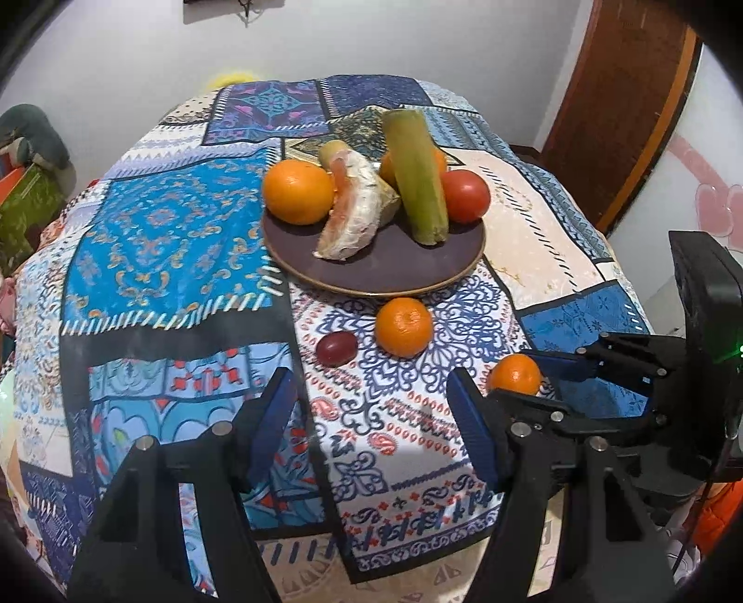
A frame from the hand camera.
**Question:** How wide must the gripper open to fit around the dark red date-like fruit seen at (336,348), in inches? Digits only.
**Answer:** 1.1

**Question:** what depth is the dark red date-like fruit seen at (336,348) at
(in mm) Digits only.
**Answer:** 170

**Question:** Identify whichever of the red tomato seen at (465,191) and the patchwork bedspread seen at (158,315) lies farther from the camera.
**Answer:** red tomato

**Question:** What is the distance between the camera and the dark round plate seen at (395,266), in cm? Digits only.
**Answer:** 21.9

